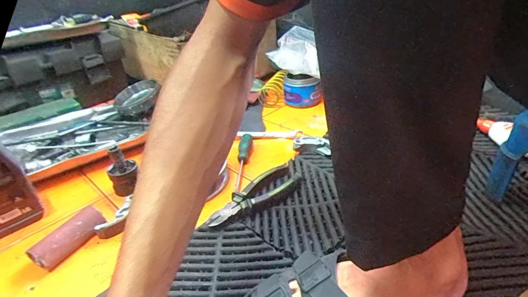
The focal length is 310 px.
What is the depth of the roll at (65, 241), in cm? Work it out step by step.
Endpoints: (34, 263), (101, 213)
True size ≈ 12.6 cm
Apparent size = sqrt((101 - 34)^2 + (263 - 213)^2) = 84 px
Depth = focal length * true size / apparent size = 310 * 12.6 / 84 = 46.5 cm
